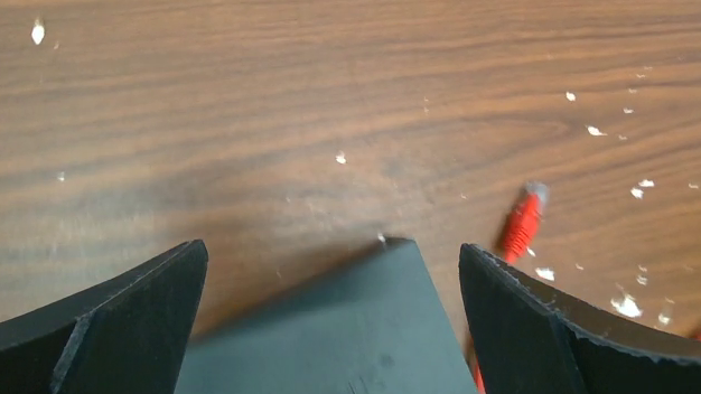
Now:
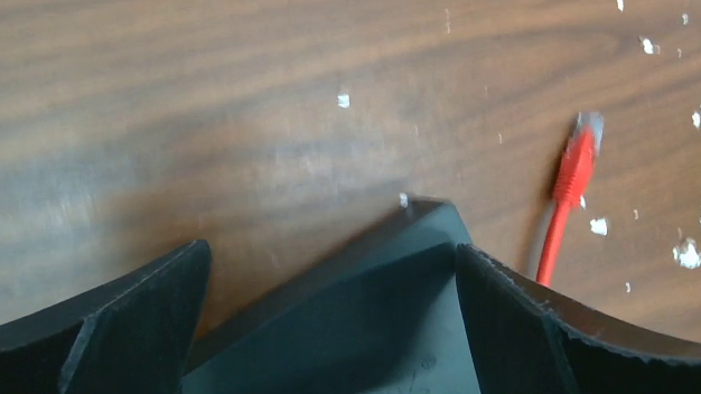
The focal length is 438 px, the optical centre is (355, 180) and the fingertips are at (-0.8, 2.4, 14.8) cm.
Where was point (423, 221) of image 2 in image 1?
[394, 254]
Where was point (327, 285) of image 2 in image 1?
[314, 290]
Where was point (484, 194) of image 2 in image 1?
[446, 239]
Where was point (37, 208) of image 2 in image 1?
[117, 222]
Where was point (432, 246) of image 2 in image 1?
[398, 274]
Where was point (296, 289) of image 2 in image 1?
[293, 294]
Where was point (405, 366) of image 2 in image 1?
[368, 363]
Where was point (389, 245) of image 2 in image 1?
[365, 269]
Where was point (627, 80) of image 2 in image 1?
[574, 158]
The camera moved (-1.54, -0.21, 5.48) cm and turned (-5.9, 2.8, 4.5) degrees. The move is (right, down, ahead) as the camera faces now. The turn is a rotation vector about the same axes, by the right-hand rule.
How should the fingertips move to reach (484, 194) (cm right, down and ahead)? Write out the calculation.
Match in image 1: (446, 239)
Lens distortion: small
Corrected for the turn = (446, 239) rotated by (5.9, -2.8, -4.5) degrees = (426, 187)
Disparity in x = 426 − 484 = -58 px
Pixels from centre = 426 − 355 = 71 px
Depth = (focal length × move right − pixels from centre × move ahead) / disparity = (438 × (-1.54) − 71 × 5.48) / (-58) = (-674.52 − 389.08) / (-58) = -1063.6 / (-58) = 18.3 cm
Right of the camera = (x − centre x) × depth / focal length = (484 − 355) × 18.3 / 438 = 5.4 cm
Down from the camera = (y − centre y) × depth / focal length = (194 − 180) × 18.3 / 438 = 0.6 cm
From the fingertips = (right, down, depth) − fingertips = (5.4, 0.6, 18.3) − (-0.8, 2.4, 14.8) = (6.2, -1.8, 3.5) cm
Would closing now pinch that exact spot? no
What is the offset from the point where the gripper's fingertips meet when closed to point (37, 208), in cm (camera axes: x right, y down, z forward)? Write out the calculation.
Match in image 1: (117, 222)
Lens distortion: small
Corrected for the turn = (117, 222) rotated by (5.9, -2.8, -4.5) degrees = (93, 197)
Disparity in x = 93 − 37 = 56 px
Pixels from centre = 93 − 355 = -262 px
Depth = (focal length × move right − pixels from centre × move ahead) / disparity = (438 × (-1.54) − (-262) × 5.48) / 56 = (-674.52 − (-1435.76)) / 56 = 761.24 / 56 = 13.6 cm
Right of the camera ≈ -10.0 cm
Down from the camera ≈ 0.9 cm
From the fingertips = (right, down, depth) − fingertips = (-10.0, 0.9, 13.6) − (-0.8, 2.4, 14.8) = (-9.2, -1.5, -1.2) cm
Would closing now pinch that exact spot? no
